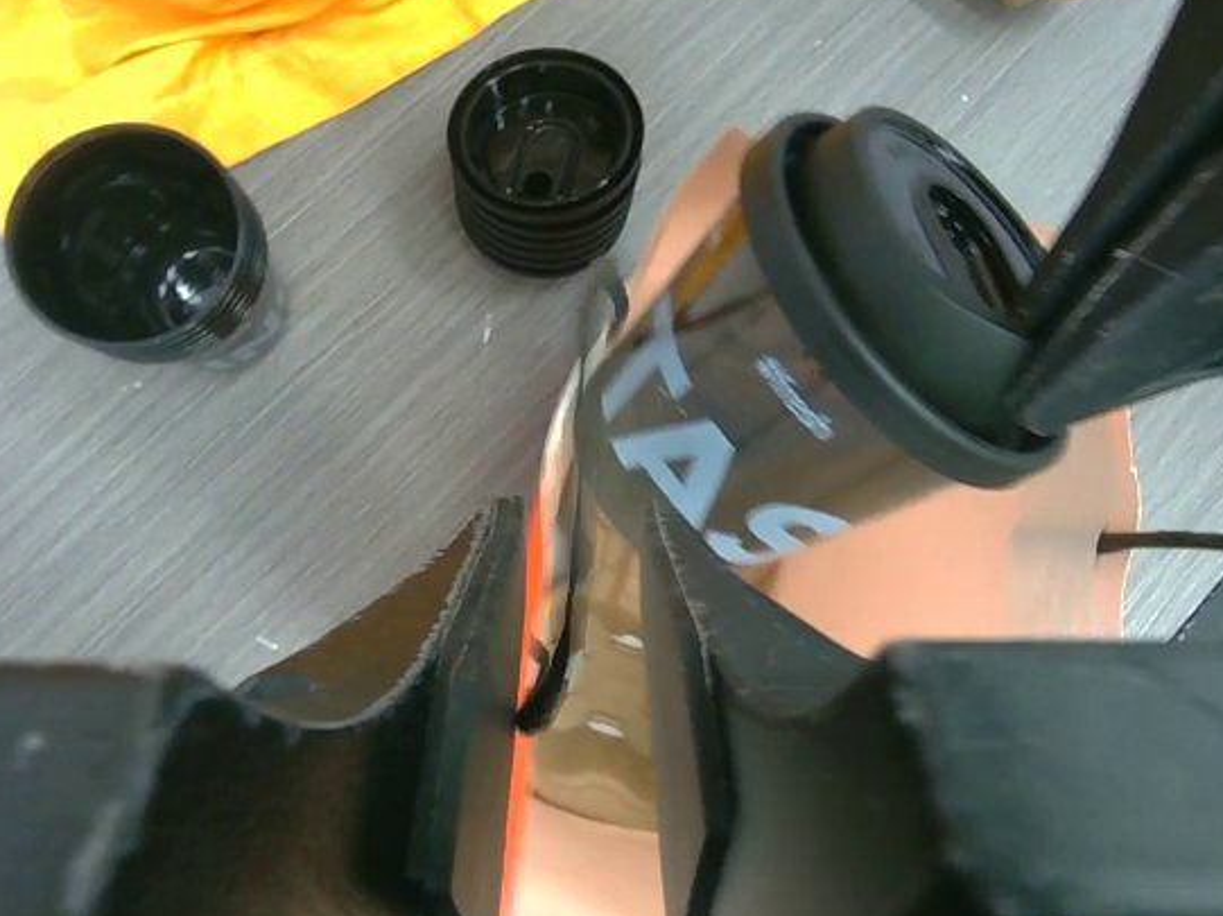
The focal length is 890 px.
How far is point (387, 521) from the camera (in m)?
0.447
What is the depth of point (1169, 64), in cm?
12.3
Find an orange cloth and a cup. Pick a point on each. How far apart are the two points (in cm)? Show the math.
Orange cloth: at (227, 1), depth ≈ 42.1 cm
Cup: at (136, 254), depth ≈ 39.0 cm
Gap across the image ≈ 12.9 cm
Depth gap = 42.1 − 39.0 = 3.1 cm
Straight-line distance = √(gap across the image² + depth gap²) = √(12.9² + 3.1²) = 13.3 cm
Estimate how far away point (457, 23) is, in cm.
48.5
